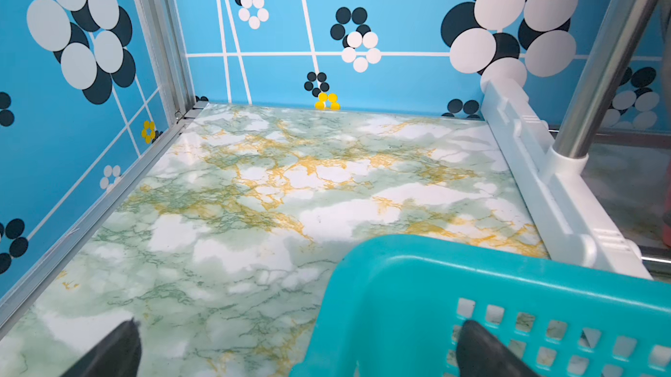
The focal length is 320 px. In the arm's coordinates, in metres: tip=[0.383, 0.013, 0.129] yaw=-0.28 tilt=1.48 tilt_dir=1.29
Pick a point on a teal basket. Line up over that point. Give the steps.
Teal basket: pixel (515, 273)
Where the gripper would land: (292, 373)
Gap right in the picture ≈ 0.084 m
Gap up in the picture ≈ 0.028 m
Picture right, in the arm's axes = (cos(yaw), sin(yaw)) = (cos(-0.28), sin(-0.28)) = (0.961, -0.276)
Picture up, in the arm's axes = (-sin(yaw), cos(yaw)) = (0.276, 0.961)
Move = gap right · picture right + gap up · picture up = 0.084 · (0.961, -0.276) + 0.028 · (0.276, 0.961) = (0.088, 0.004) m
Goal = tip + move = (0.383, 0.013) + (0.088, 0.004) = (0.471, 0.017) m
Length of the move = √(0.088² + 0.004²) = 0.088 m
Lined up to begin with (within 0.02 m)? 0.088 ≥ 0.02, so no
